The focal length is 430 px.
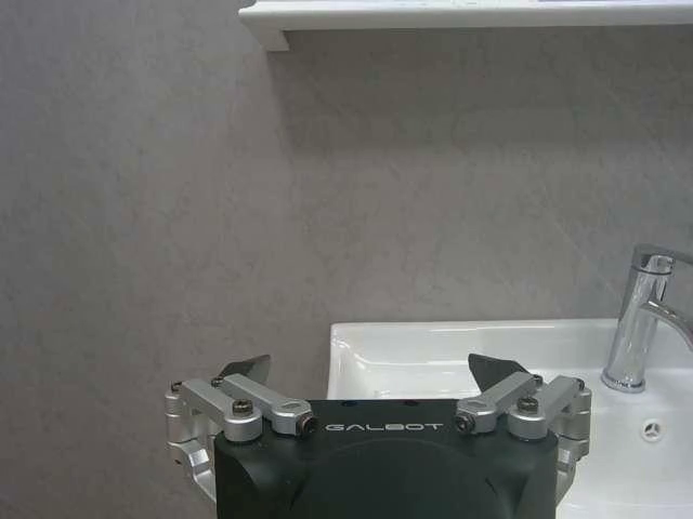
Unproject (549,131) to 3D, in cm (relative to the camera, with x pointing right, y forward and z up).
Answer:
(26.2, 55.2, 17.4)

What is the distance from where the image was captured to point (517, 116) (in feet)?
1.797

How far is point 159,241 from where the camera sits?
23.54 inches

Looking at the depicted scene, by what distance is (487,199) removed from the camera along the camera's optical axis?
1.889 ft

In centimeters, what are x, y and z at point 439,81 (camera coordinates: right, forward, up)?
(11.5, 53.8, 23.2)

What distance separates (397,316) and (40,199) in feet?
1.725

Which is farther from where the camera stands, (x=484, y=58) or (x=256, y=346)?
(x=256, y=346)

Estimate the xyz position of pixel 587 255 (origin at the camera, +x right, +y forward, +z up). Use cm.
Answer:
(33.6, 59.6, 1.3)

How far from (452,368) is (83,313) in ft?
1.773

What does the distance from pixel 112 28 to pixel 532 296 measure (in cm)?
66.1

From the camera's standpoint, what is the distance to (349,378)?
56.2 cm

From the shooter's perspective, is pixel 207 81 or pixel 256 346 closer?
pixel 207 81

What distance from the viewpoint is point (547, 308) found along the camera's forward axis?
2.023 feet

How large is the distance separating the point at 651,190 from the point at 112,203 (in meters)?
0.735

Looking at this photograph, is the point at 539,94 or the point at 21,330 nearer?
the point at 539,94

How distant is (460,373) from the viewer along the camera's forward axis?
58.1cm

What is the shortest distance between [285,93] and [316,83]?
4.2cm

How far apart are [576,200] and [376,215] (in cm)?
27.2

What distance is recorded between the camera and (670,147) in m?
0.557

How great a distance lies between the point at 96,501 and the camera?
2.344 ft

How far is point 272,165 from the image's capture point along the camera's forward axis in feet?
1.863
